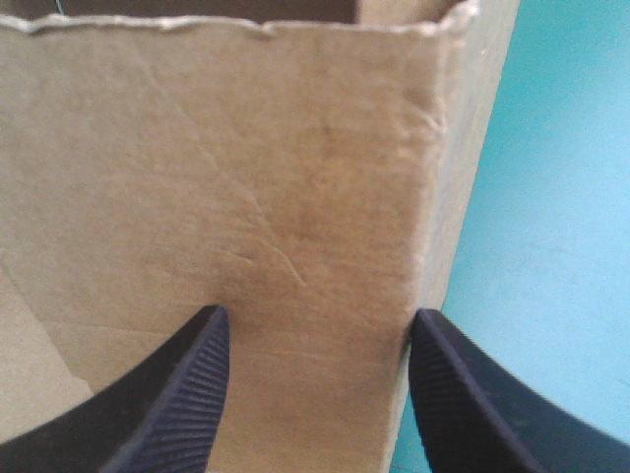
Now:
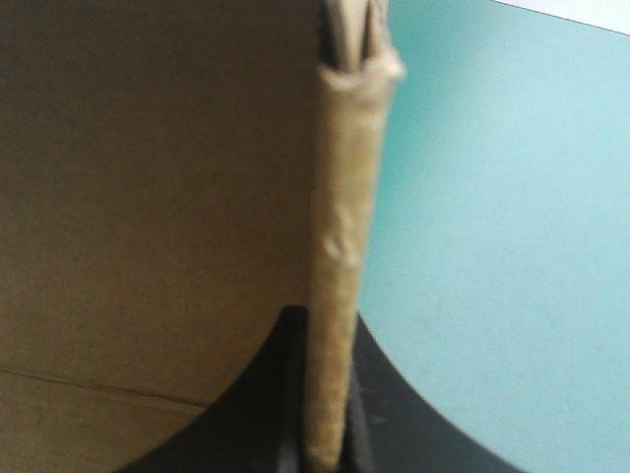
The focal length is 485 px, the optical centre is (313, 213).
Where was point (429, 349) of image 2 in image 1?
[537, 201]
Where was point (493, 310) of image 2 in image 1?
[613, 174]
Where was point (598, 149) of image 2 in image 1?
out of view
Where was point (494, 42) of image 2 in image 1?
out of view
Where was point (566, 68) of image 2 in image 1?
out of view
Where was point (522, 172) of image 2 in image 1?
out of view
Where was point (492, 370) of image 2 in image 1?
[597, 223]
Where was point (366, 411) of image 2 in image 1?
on the gripper
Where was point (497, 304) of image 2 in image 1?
[619, 168]
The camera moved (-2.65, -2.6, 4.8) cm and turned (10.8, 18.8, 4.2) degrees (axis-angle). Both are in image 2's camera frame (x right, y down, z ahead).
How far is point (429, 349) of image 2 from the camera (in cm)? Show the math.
Match in image 1: (537, 201)
Lens distortion: small
With the camera's turn undone = (537, 201) rotated by (-10.8, -18.8, -4.2) degrees = (367, 281)
Shift in y = 281 - 349 = -68 px
Pixels from centre = 281 - 213 = 68 px
Depth = (focal length · move down - pixels from centre · move ahead) / shift = (485 · (-2.6) - 68 · 4.8) / (-68) = (-1261 - 326.4) / (-68) = -1587.4 / (-68) = 23.3 cm
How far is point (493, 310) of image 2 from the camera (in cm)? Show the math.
Match in image 1: (613, 174)
Lens distortion: small
With the camera's turn undone = (613, 174) rotated by (-10.8, -18.8, -4.2) degrees = (424, 252)
Shift in x = 424 - 493 = -69 px
Pixels from centre = 424 - 313 = 111 px
Depth = (focal length · move right - pixels from centre · move ahead) / shift = (485 · (-2.65) - 111 · 4.8) / (-69) = (-1285.25 - 532.8) / (-69) = -1818.05 / (-69) = 26.3 cm
